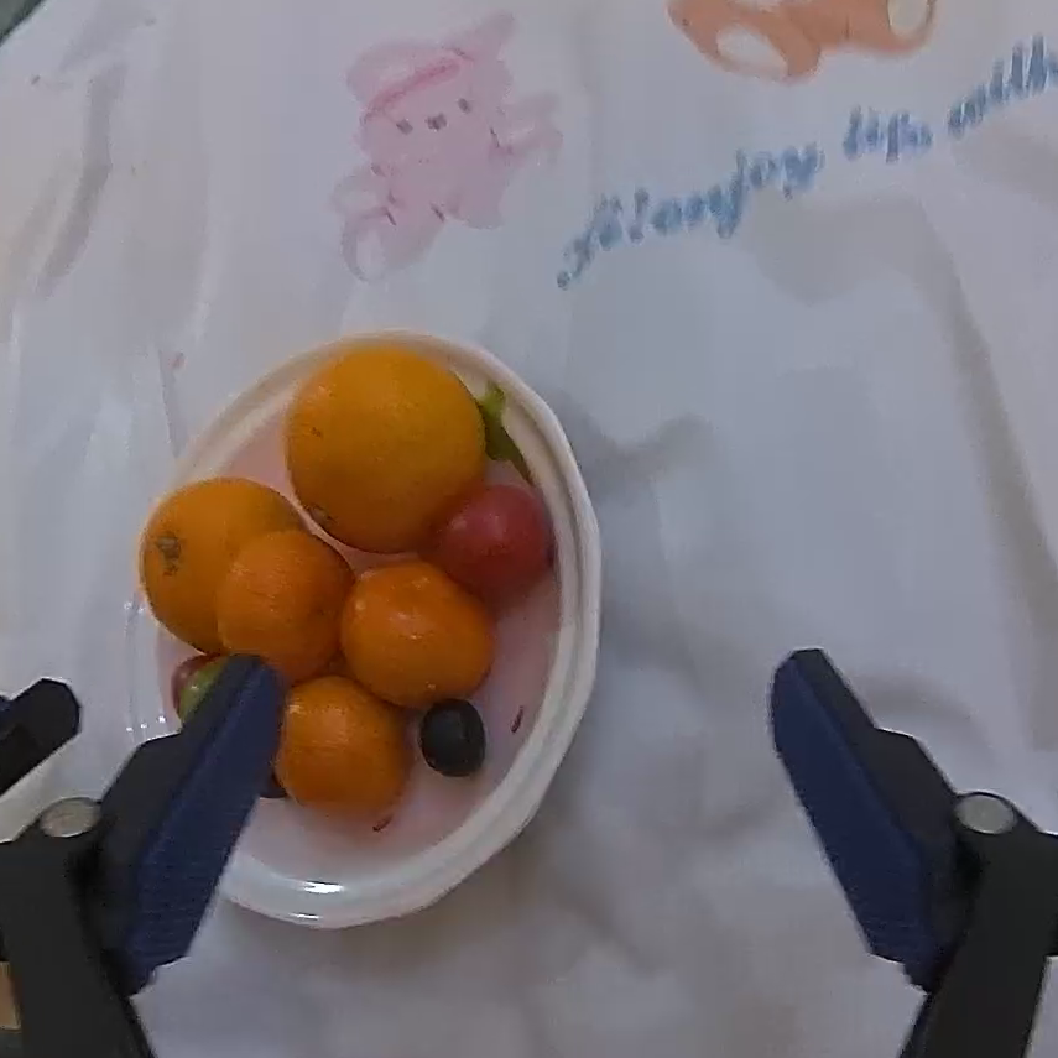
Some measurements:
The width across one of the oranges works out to 5.8 centimetres.
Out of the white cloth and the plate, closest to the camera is the white cloth.
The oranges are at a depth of 20.3 centimetres.
